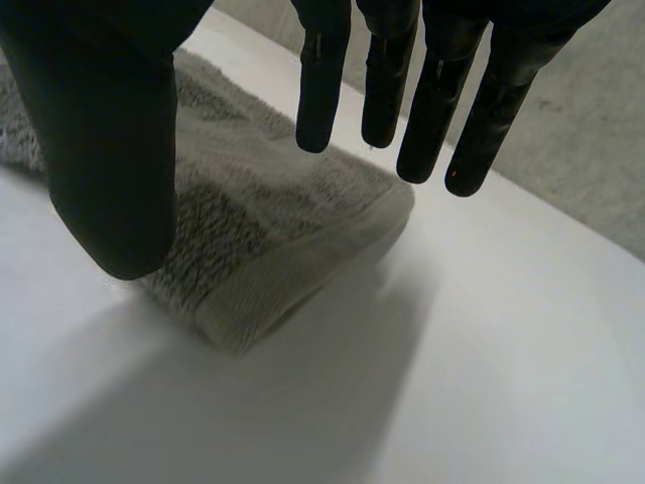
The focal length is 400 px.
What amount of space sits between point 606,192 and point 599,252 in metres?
0.09

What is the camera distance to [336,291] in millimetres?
290

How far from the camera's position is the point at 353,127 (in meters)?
0.52

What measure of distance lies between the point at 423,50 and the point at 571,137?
23.4 cm

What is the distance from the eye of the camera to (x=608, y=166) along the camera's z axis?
20.49 inches

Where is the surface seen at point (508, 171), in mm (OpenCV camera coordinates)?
(275, -97, 573)

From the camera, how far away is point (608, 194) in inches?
20.89

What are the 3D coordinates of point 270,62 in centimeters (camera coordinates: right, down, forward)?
(-7.0, -25.8, 57.7)

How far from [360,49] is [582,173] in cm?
36.2

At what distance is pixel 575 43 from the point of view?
19.32 inches

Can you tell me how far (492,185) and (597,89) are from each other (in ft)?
0.56

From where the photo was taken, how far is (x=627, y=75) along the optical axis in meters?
0.48

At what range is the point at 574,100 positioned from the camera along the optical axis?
1.676 ft

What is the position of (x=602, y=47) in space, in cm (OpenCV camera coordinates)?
(34.7, -23.4, 48.2)

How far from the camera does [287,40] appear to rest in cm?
64.5

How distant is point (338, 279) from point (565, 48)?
448mm

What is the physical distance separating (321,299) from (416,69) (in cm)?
43.9

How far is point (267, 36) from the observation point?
0.66m
